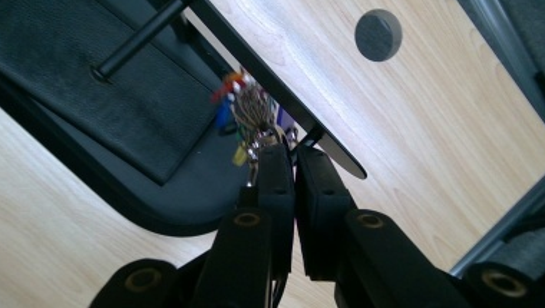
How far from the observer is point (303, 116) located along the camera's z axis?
118mm

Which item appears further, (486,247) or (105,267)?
(486,247)

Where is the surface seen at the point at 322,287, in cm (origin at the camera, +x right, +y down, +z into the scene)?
(5.3, 14.3, 33.1)

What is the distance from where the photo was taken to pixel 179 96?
0.874 feet

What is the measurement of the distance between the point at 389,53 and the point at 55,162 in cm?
33.1

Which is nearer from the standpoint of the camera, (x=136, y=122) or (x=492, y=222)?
(x=136, y=122)

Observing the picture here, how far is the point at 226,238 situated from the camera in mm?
65

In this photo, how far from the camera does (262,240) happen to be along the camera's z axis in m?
0.065

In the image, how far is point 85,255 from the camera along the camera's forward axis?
0.286m

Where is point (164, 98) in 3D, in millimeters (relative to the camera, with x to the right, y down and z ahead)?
(-92, -48, 264)

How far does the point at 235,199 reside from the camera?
0.301 m

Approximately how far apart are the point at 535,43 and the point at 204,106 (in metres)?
1.291

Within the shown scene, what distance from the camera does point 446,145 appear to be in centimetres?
33.7

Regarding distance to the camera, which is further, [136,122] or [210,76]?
[210,76]

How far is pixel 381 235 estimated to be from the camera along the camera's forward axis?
0.218ft

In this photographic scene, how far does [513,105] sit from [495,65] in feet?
0.162

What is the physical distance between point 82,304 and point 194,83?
9.33 inches
